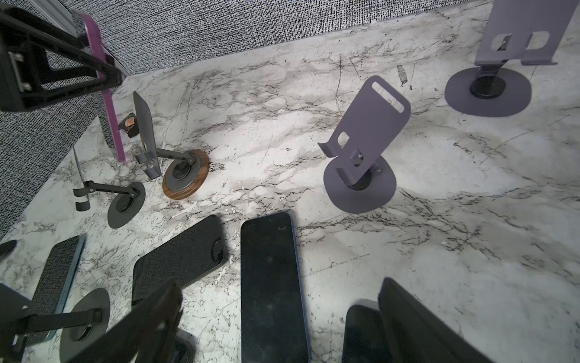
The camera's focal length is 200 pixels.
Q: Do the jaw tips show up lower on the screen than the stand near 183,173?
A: Yes.
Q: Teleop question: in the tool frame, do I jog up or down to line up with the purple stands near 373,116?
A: You'd move up.
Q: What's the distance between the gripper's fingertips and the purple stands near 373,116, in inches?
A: I'd put it at 6.3 inches.
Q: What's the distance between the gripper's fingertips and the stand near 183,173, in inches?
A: I'd put it at 12.9 inches.
